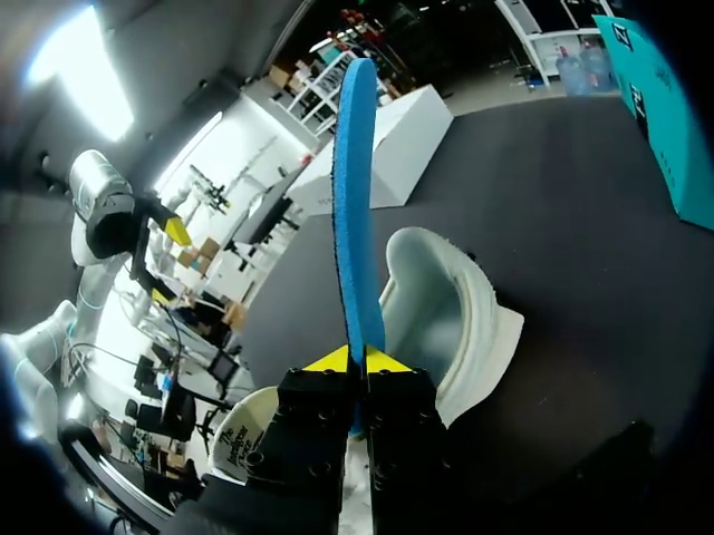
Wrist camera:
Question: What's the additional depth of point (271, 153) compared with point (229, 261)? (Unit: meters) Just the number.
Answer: 1.00

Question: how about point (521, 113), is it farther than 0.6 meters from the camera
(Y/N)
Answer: N

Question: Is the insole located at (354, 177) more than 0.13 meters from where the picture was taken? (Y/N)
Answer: N

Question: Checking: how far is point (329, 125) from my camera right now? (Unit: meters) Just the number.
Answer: 3.93

